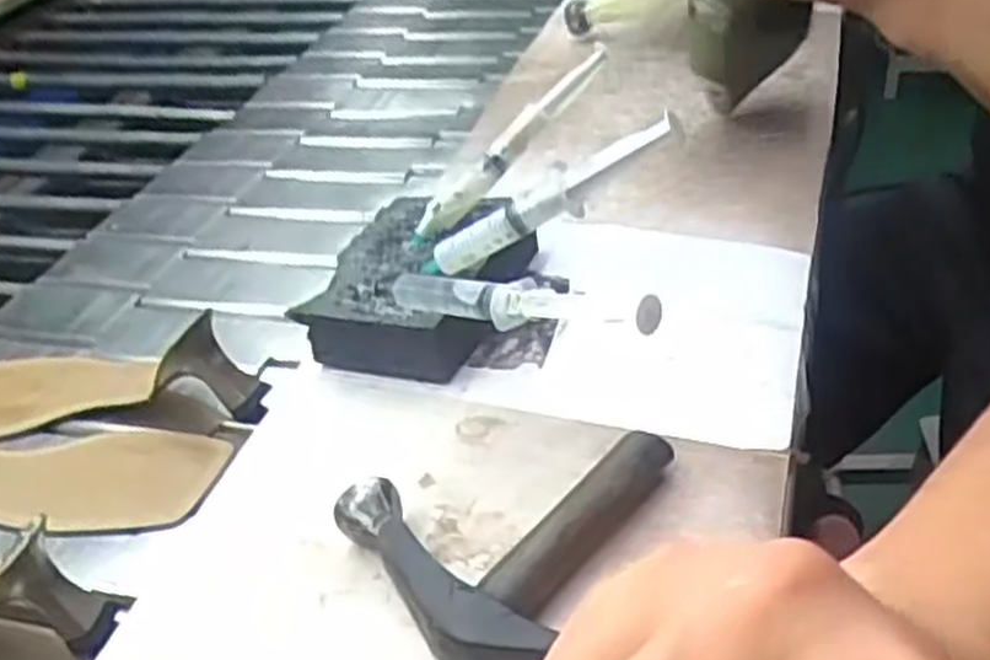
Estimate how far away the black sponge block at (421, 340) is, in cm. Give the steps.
Opposite edges: (288, 317), (535, 236)
Real size: about 13.9 cm
Size in pixels = sqrt((535 - 288)^2 + (317 - 236)^2) = 260 px
Focal length: about 970 px
Depth = focal length * real size / size in pixels = 970 * 13.9 / 260 = 51.9 cm
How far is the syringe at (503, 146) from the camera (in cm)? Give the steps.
Opposite edges: (416, 239), (606, 49)
Real size: about 14.6 cm
Size in pixels = sqrt((606 - 416)^2 + (239 - 49)^2) = 269 px
Depth = focal length * real size / size in pixels = 970 * 14.6 / 269 = 52.6 cm
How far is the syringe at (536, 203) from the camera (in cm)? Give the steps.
Opposite edges: (428, 274), (680, 129)
Real size: about 13.6 cm
Size in pixels = sqrt((680 - 428)^2 + (274 - 129)^2) = 291 px
Depth = focal length * real size / size in pixels = 970 * 13.6 / 291 = 45.3 cm
